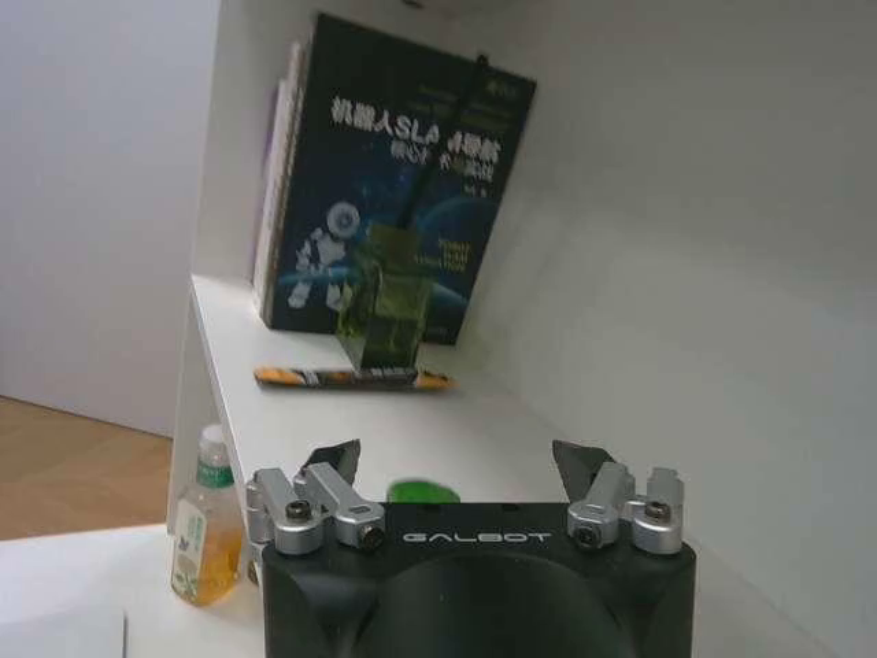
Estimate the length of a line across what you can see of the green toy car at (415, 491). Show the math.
Real size ≈ 3.5 cm
Endpoints: (387, 491), (454, 491)
Size in pixels = 454 - 387 = 67 px
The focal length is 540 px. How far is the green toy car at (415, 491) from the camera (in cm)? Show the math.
Depth = focal length * real size / size in pixels = 540 * 3.5 / 67 = 28.2 cm
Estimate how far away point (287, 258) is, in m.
0.461
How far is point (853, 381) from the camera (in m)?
0.247
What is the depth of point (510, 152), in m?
0.478
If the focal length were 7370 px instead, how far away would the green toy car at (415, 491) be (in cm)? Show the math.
Depth = focal length * real size / size in pixels = 7370 * 3.5 / 67 = 385.0 cm
